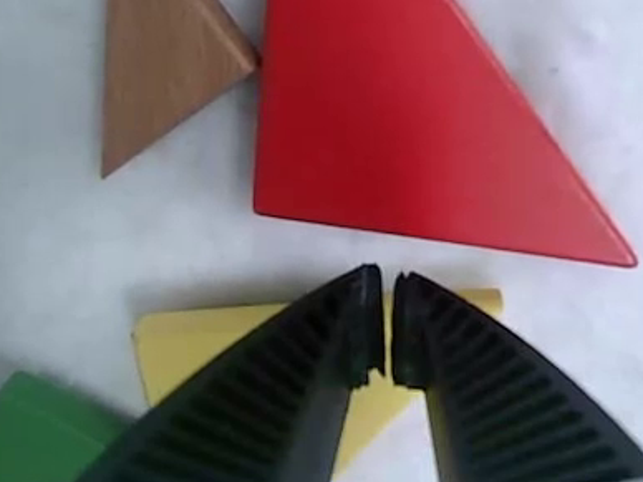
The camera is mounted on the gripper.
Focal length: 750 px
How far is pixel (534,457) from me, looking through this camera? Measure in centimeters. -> 9 cm.
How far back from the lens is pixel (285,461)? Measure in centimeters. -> 9 cm.
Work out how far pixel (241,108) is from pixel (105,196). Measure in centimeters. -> 3 cm.
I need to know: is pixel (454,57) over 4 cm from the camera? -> Yes.
